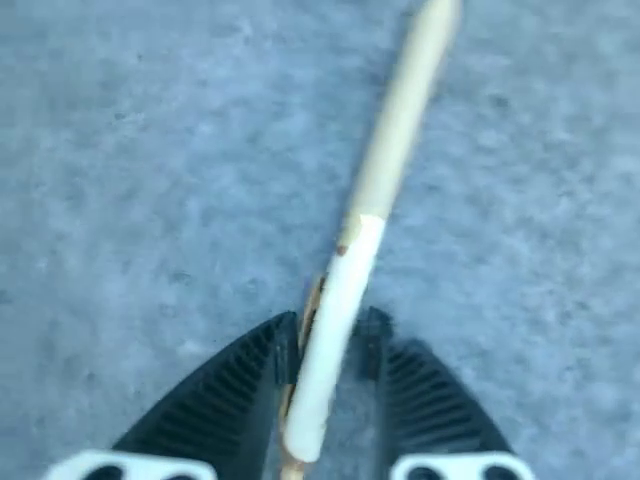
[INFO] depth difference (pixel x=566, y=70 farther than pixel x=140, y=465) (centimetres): 6.7
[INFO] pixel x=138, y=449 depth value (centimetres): 7.9
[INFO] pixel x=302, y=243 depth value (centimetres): 15.4
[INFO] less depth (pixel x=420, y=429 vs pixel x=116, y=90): pixel x=420, y=429
